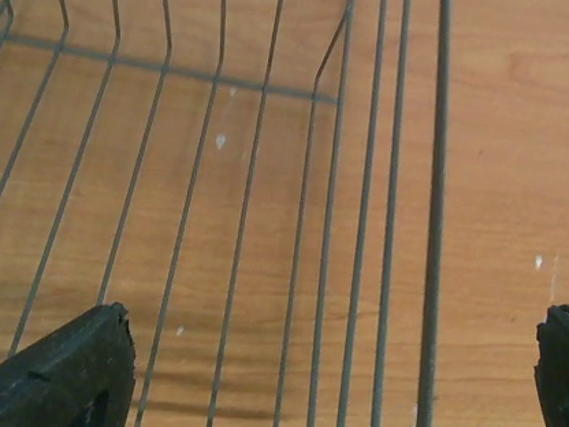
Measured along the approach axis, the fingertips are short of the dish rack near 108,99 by 22.0 cm.
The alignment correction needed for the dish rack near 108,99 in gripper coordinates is 13.2 cm left and 3.6 cm down.
